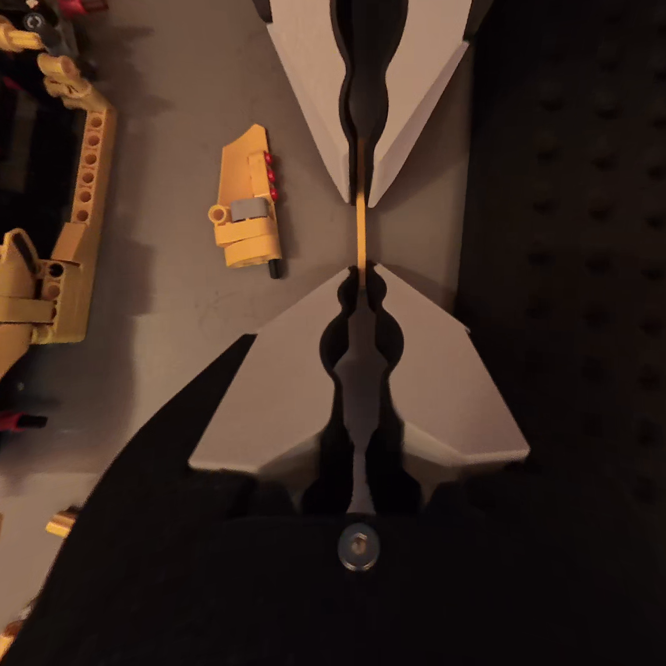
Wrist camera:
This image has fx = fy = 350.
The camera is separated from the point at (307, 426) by 7.3 cm.
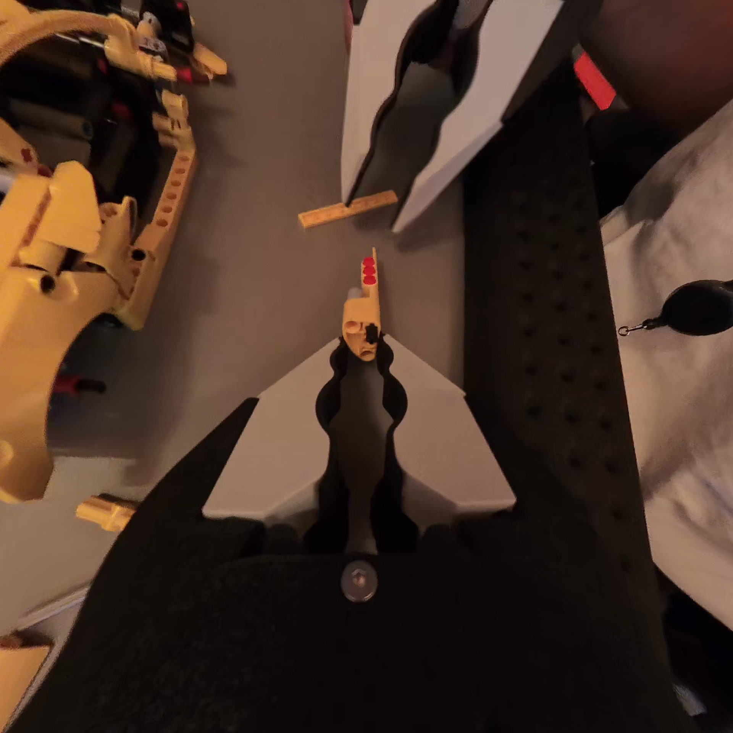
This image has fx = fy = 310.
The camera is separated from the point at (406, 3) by 11.9 cm.
